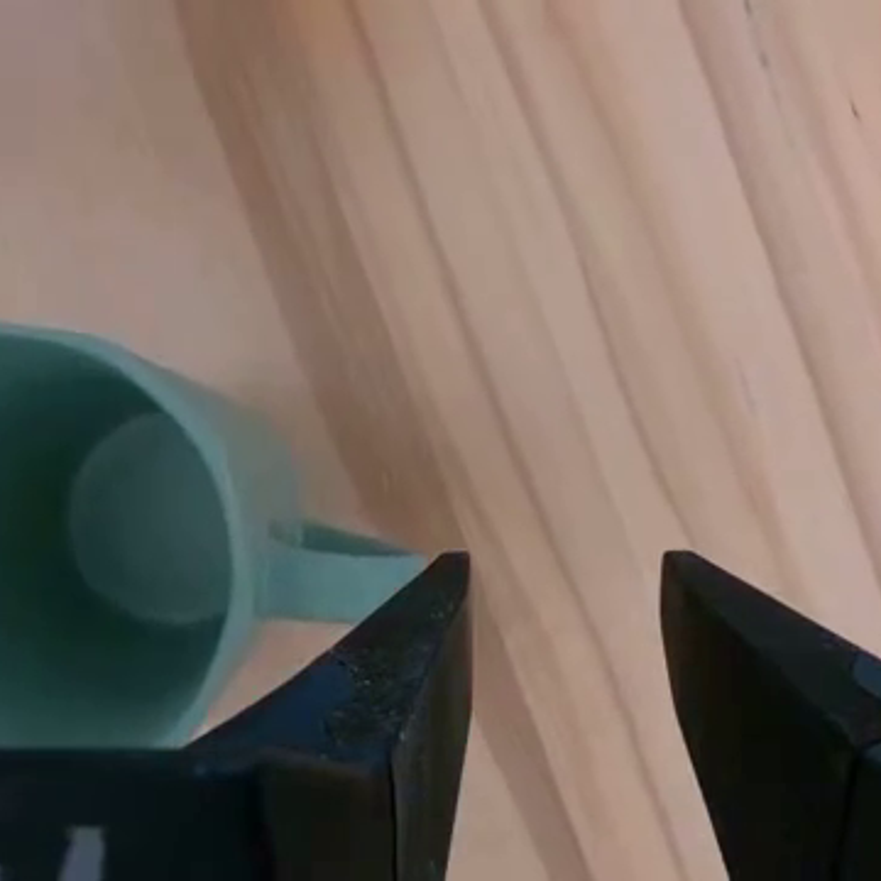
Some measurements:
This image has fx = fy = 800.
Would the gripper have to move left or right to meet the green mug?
left
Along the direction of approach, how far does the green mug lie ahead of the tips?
0.090 metres
